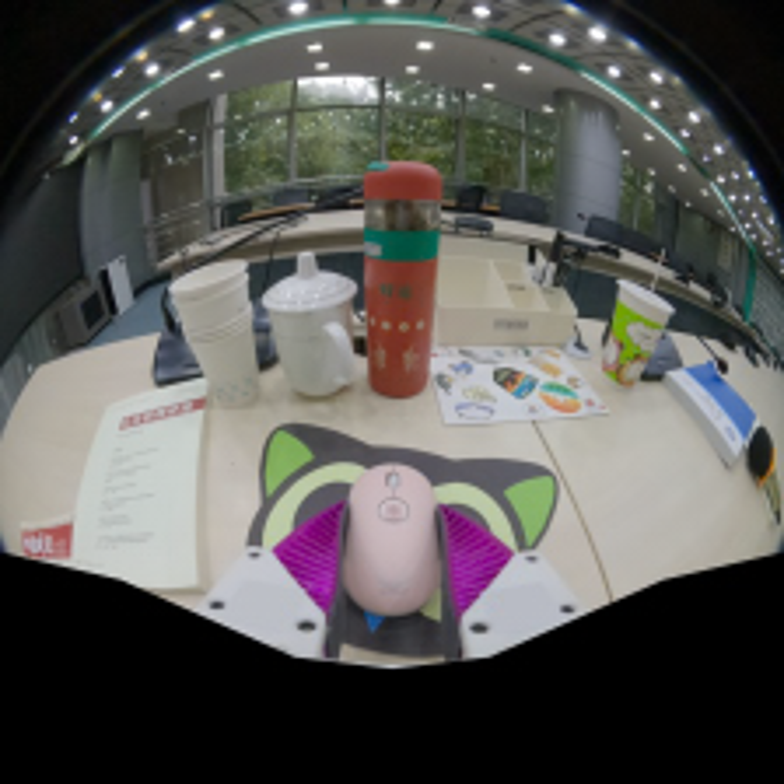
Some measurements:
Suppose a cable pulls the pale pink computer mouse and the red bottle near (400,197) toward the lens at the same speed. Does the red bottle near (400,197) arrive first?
No.
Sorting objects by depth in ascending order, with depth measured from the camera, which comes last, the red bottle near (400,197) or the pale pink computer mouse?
The red bottle.
